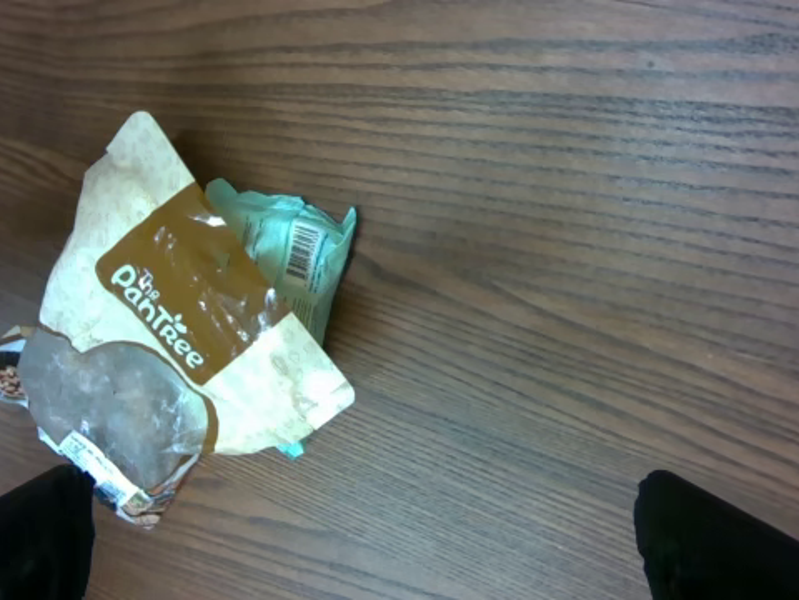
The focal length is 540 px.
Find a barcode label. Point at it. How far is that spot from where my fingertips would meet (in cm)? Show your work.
Where the fingertips would meet: at (377, 496), depth ≈ 9.5 cm
Barcode label: at (307, 235), depth ≈ 25.1 cm
Ahead = object depth - fingertip depth = 25.1 - 9.5 = 15.6 cm
Right of the fingertips ≈ -3.3 cm
Down from the fingertips ≈ -6.3 cm
Distance = √(ahead² + right² + down²) = √(15.6² + (-3.3)² + (-6.3)²) = 17.1 cm
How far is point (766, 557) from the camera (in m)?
0.065
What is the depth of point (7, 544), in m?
0.073
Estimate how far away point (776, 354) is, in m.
0.217
